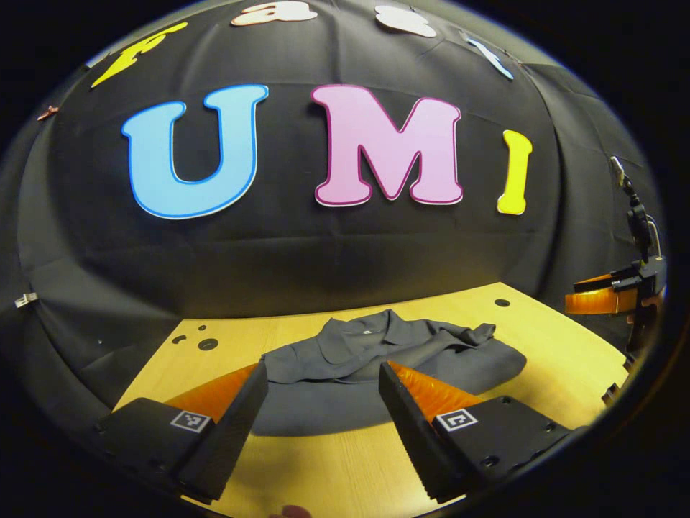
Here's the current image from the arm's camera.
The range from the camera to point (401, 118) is 38.7 cm.
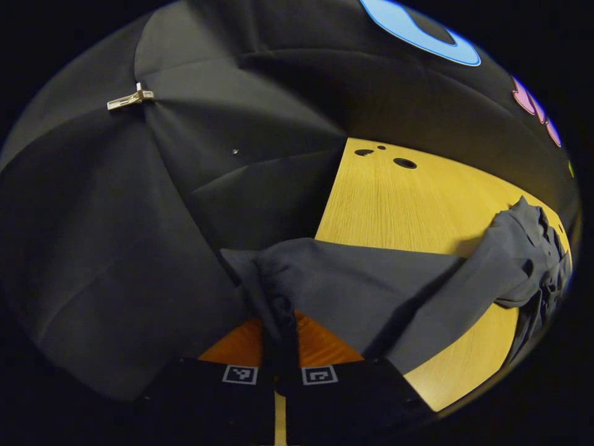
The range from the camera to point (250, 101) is 35.6 cm.
